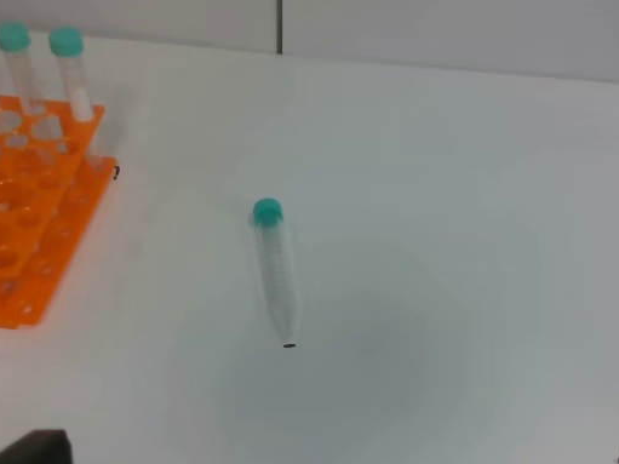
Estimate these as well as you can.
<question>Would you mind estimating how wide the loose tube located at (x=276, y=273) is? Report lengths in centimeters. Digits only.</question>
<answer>2.3</answer>
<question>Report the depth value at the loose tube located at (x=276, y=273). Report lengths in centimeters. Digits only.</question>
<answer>51.1</answer>
